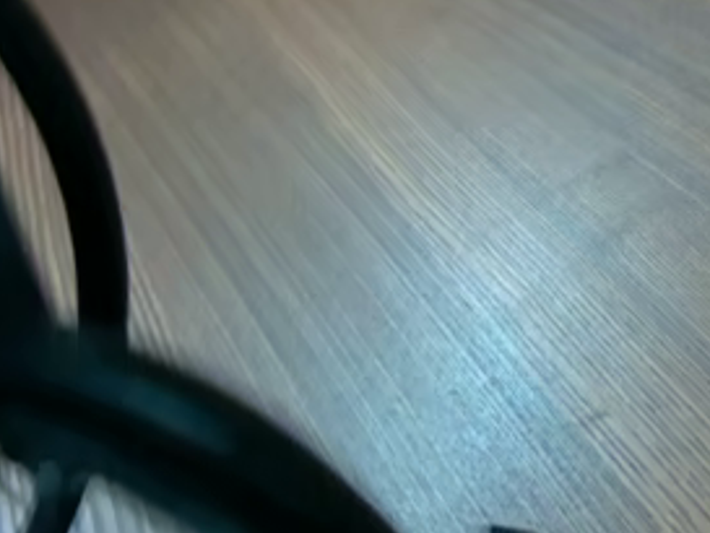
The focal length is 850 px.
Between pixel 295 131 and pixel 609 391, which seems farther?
pixel 295 131

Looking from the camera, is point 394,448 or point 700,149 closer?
point 394,448

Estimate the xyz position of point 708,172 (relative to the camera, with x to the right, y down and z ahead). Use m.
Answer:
(0.156, -0.041, 0.357)

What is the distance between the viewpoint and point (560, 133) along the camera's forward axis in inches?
15.77

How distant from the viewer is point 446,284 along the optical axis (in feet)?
1.194

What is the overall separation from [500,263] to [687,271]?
7.8 centimetres

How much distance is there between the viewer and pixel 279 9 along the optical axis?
1.793ft

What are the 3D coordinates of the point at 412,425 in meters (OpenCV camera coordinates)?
(0.023, 0.061, 0.325)

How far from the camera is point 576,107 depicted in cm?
40.7

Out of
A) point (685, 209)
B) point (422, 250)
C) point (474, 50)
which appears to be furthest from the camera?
point (474, 50)

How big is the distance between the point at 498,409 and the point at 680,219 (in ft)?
0.379

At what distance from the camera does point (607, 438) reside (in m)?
0.296

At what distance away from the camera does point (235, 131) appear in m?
0.478

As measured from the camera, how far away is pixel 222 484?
7.1cm

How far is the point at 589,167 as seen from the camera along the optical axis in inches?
14.96

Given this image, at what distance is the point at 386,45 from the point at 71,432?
1.454ft

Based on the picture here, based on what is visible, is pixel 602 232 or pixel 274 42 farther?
pixel 274 42

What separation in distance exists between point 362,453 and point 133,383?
0.262 meters

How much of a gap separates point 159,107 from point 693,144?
0.307 meters

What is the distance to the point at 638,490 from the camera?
28.1 cm

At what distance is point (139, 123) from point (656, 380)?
33.8cm

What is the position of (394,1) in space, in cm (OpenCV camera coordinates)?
(2.5, -16.2, 51.5)

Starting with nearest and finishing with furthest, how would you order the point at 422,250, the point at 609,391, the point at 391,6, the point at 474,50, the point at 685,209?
1. the point at 609,391
2. the point at 685,209
3. the point at 422,250
4. the point at 474,50
5. the point at 391,6
